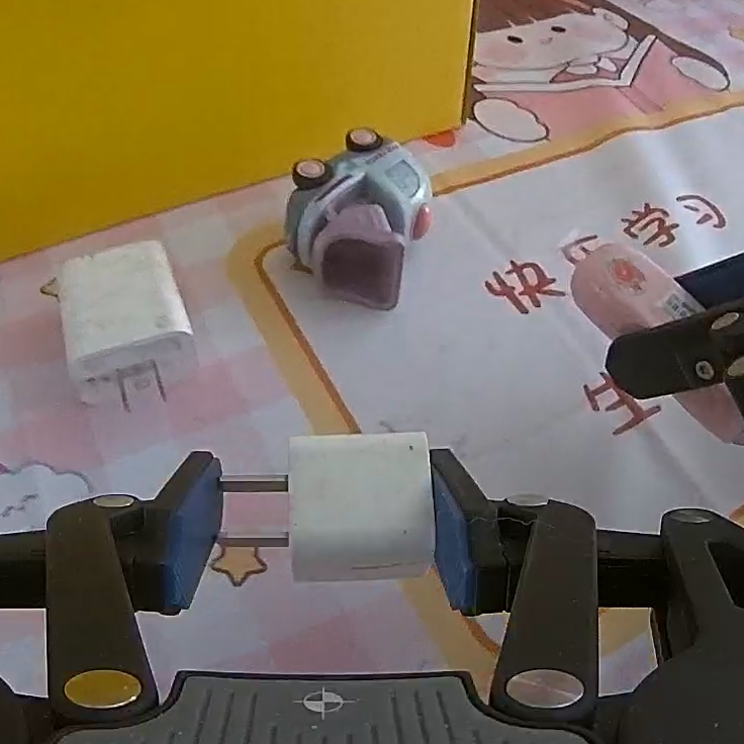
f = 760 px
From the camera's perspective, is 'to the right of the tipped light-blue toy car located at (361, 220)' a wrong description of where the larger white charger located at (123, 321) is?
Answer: yes
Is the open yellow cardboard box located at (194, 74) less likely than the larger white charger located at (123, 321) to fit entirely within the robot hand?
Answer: yes
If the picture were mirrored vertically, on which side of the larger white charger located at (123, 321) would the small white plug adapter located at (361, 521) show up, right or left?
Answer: right
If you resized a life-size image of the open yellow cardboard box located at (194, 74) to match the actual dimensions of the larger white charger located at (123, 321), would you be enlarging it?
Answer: no
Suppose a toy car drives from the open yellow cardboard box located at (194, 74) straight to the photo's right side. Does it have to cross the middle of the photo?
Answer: yes
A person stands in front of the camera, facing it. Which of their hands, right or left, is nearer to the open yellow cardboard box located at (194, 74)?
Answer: right
